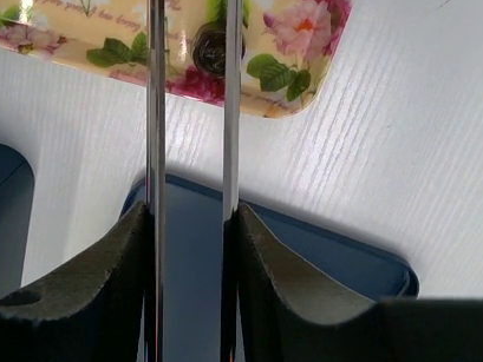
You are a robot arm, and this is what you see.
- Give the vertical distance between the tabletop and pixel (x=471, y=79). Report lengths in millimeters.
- approx. 0 mm
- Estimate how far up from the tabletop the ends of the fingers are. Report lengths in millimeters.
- approx. 110 mm
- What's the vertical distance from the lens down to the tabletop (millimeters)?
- approx. 240 mm
